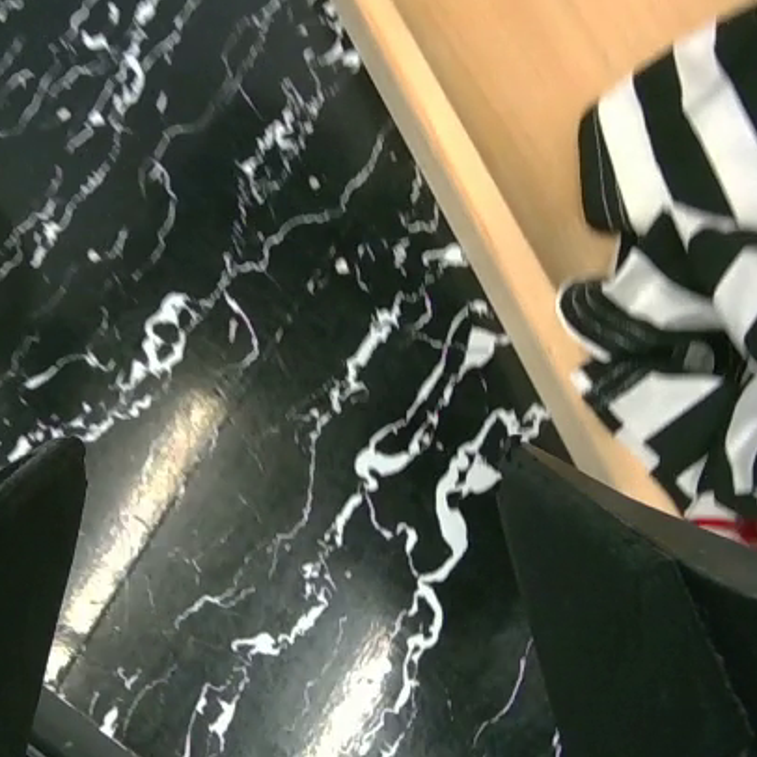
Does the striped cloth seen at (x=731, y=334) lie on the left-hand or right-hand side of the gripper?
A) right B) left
A
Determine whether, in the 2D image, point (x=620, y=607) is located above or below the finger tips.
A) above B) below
B
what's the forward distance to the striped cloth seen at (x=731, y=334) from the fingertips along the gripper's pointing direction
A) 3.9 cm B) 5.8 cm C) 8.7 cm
C
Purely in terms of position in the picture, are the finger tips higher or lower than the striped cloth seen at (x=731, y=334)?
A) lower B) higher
A
